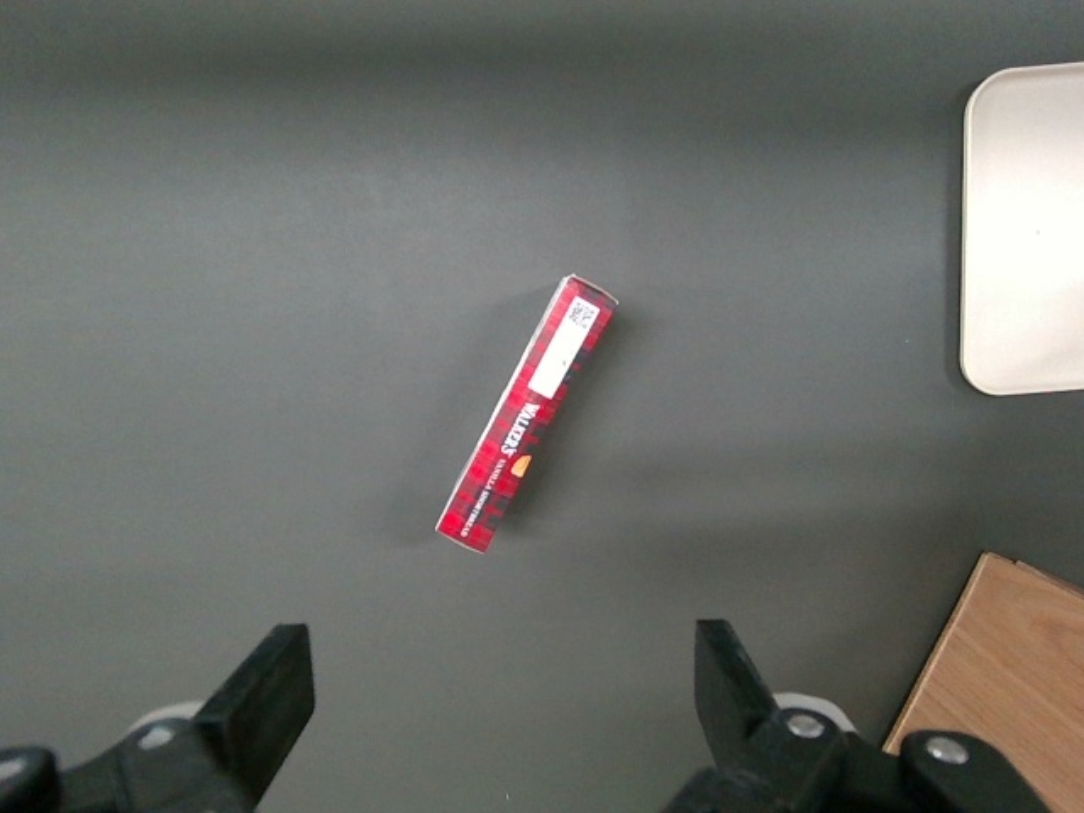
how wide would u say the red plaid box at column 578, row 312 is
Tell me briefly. The red plaid box at column 578, row 312: about 39 millimetres.
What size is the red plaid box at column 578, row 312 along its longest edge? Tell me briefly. Roughly 217 millimetres at its longest.
